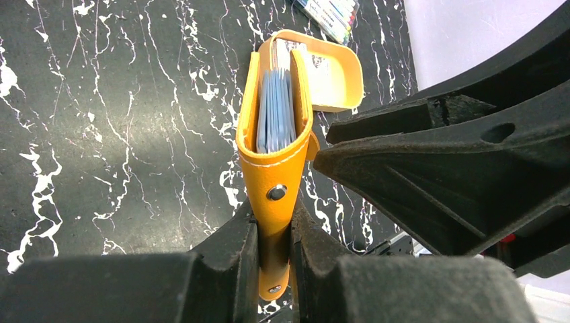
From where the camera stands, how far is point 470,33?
0.61 m

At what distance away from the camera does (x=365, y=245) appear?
0.54 meters

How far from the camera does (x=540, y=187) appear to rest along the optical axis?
0.10 meters

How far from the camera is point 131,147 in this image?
31.5cm

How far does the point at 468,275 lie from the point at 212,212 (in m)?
0.36

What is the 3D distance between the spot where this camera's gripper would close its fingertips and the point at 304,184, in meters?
0.31

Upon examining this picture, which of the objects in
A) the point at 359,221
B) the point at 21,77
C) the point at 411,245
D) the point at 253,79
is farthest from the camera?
the point at 411,245

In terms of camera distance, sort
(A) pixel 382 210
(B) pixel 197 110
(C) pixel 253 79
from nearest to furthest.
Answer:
1. (C) pixel 253 79
2. (A) pixel 382 210
3. (B) pixel 197 110

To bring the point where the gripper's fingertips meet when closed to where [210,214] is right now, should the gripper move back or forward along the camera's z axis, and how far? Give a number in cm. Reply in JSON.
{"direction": "forward", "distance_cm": 21.7}

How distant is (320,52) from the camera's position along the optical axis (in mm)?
469

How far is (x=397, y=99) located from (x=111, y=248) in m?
0.59

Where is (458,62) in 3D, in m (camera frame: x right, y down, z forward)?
(0.396, -0.226, 0.636)

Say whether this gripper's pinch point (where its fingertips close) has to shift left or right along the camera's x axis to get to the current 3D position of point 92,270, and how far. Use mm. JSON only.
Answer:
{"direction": "left", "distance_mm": 18}

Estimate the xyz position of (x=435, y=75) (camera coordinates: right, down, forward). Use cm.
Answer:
(36.7, -21.0, 67.8)

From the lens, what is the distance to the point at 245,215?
109 millimetres

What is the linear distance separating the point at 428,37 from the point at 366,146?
689 millimetres

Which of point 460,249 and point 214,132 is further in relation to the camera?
point 214,132

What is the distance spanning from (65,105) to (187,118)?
0.12 meters

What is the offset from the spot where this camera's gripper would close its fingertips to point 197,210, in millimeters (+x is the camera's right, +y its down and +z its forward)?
(-99, 39, 207)

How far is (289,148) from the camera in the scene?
8.4 centimetres

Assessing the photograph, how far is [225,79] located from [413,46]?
51.4 cm

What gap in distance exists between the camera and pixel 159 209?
33.0 centimetres

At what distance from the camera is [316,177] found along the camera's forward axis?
47.6 centimetres

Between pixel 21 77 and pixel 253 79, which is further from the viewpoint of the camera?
pixel 21 77

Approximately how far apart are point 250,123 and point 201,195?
0.924 feet

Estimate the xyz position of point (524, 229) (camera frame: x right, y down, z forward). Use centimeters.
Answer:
(9.9, 2.7, 11.6)

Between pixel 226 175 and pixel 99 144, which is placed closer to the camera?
pixel 99 144
